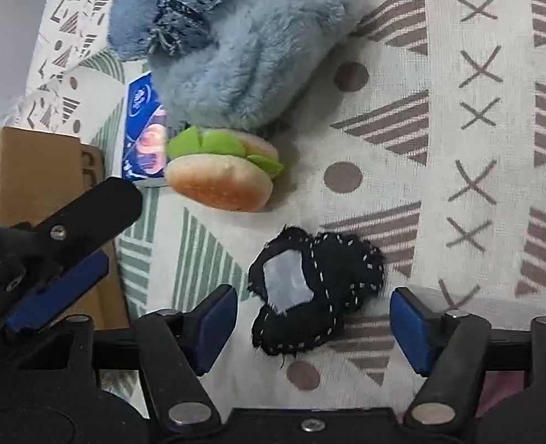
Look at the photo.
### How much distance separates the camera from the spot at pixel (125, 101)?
32.8 centimetres

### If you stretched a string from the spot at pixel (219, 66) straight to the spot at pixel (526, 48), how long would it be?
12.2 centimetres

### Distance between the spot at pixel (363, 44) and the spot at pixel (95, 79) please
29.1 centimetres

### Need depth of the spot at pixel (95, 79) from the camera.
36.2 centimetres

